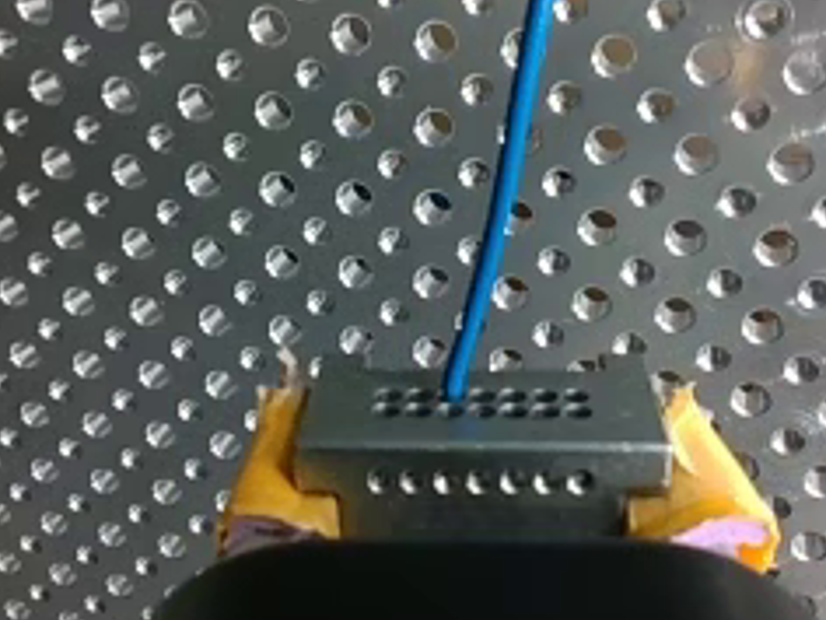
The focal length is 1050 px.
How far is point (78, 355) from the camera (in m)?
0.30
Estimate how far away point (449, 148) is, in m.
0.25
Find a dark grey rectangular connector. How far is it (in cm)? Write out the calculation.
Pixel: (516, 464)
Edges: (299, 448), (670, 448)
Span in pixels = 670 - 299 = 371 px
Physical span ~ 4.1 cm
Depth = focal length * physical span / span in pixels = 1050 * 4.1 / 371 = 11.6 cm
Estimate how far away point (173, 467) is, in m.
0.31
